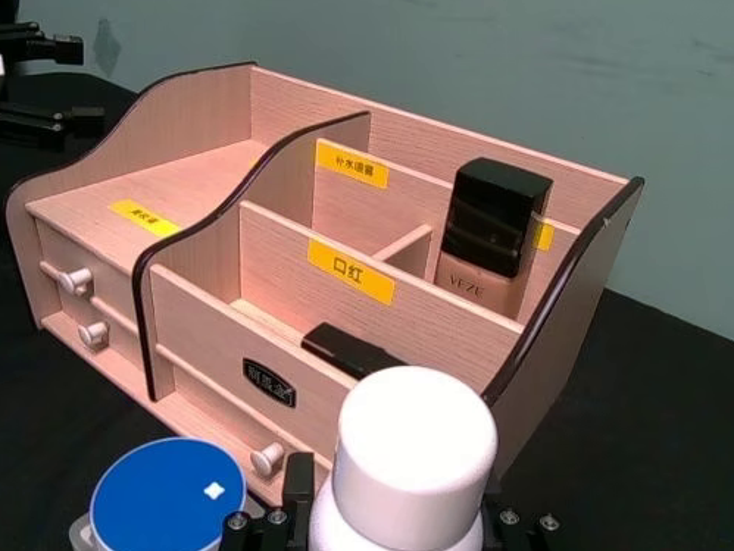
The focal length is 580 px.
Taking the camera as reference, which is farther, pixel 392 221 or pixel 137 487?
pixel 392 221

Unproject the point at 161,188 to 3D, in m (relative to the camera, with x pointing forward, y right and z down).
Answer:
(0.350, -0.125, -0.052)

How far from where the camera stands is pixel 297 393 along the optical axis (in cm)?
23.0

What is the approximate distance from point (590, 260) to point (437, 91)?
313 mm

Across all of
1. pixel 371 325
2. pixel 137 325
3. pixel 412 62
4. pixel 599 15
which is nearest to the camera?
pixel 371 325

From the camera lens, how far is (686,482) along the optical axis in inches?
11.88

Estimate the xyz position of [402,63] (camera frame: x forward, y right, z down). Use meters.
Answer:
(0.525, 0.032, -0.191)

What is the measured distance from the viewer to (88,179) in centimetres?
34.3

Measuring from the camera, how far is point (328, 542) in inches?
5.01

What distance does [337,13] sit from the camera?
1.796 ft

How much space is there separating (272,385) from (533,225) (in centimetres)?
13.0

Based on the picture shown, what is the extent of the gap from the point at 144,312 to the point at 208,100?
181 millimetres

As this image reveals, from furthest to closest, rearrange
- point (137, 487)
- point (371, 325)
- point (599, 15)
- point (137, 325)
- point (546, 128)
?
point (546, 128) > point (599, 15) > point (137, 325) > point (371, 325) > point (137, 487)

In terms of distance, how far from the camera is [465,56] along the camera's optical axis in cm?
48.6

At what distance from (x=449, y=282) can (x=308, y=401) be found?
0.293ft

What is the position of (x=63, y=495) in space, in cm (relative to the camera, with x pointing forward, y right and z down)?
(25.8, -13.8, 10.0)

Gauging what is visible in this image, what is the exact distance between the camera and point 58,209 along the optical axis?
315 millimetres

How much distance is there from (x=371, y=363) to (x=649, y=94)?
0.992 feet

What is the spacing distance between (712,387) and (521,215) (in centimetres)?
23.0

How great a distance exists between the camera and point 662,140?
0.42m

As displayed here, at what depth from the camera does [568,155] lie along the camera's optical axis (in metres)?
0.46

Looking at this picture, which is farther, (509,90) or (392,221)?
(509,90)

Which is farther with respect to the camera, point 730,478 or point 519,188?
point 730,478
